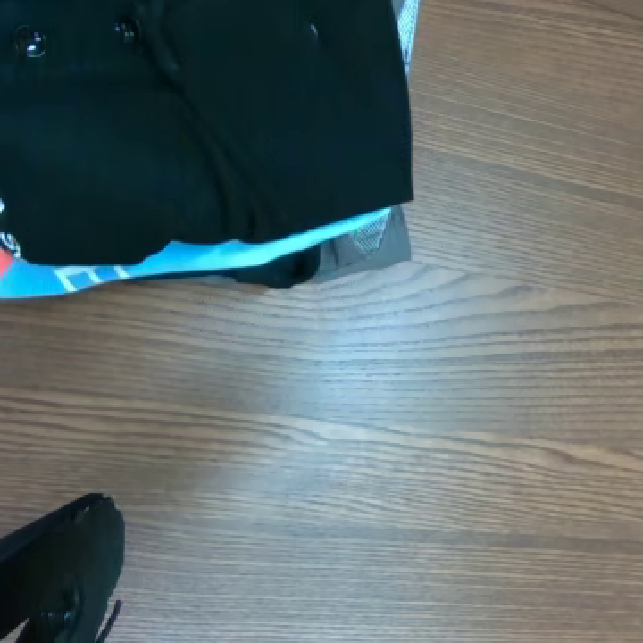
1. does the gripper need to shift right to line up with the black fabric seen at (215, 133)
no
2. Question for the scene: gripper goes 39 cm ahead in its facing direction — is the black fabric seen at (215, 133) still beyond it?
no
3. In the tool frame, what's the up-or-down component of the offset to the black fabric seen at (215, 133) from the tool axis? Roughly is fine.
4 cm up in the tool frame.
